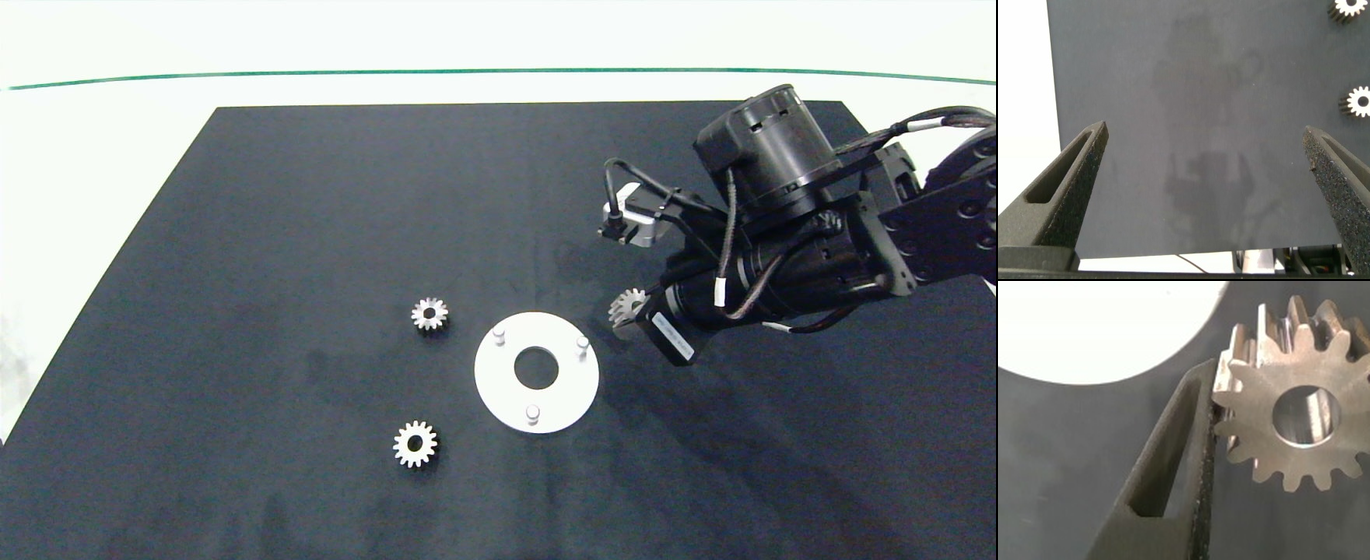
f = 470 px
Point (1194, 471) has a depth from the camera of 85 mm.
As for point (1184, 523) and point (1087, 390), the farther away is point (1087, 390).
Measured in 3D, the distance from point (1184, 523) to point (1083, 342) is 140 mm.
Point (1087, 390) lies at a distance from point (1194, 471) of about 140 mm.
Comparing point (1213, 409) with point (1339, 306), the nearer to the camera is point (1213, 409).
From point (1339, 306) to point (1233, 502) it is 102 mm.
From the lens, point (1233, 502) is about 222 mm away.
The estimated depth of point (1083, 342) from the camera is 200 mm.
